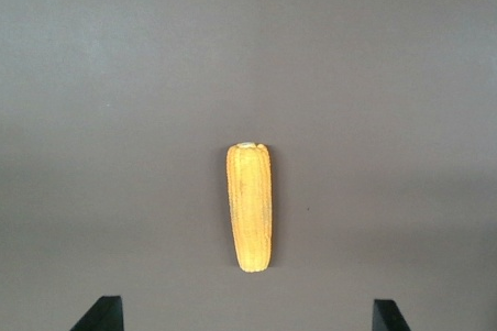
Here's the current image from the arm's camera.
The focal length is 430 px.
Q1. tcp to the corn at <246, 158> along the approach axis, how far
A rough figure will do.
A1. Roughly 0.32 metres

Q2. Is the gripper more to the left than the corn at <246, 158> is? Return a boolean.
A2. False

